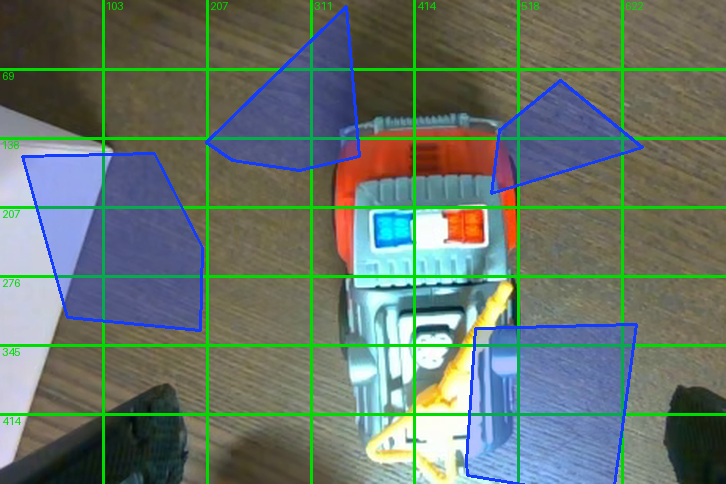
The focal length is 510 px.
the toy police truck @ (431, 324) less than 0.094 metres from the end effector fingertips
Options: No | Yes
Yes
